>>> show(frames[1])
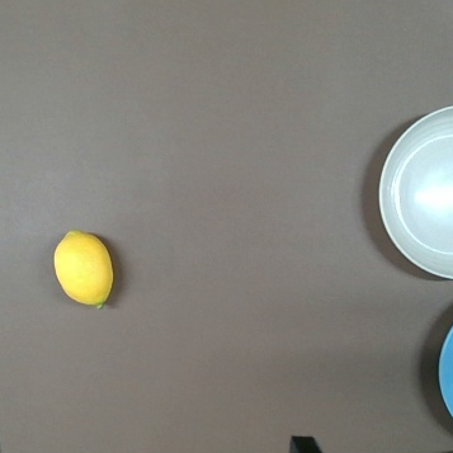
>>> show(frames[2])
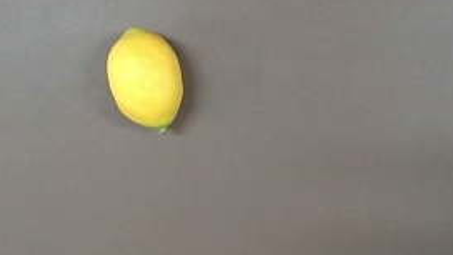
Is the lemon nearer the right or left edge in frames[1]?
left
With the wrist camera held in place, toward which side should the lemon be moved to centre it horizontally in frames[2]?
right
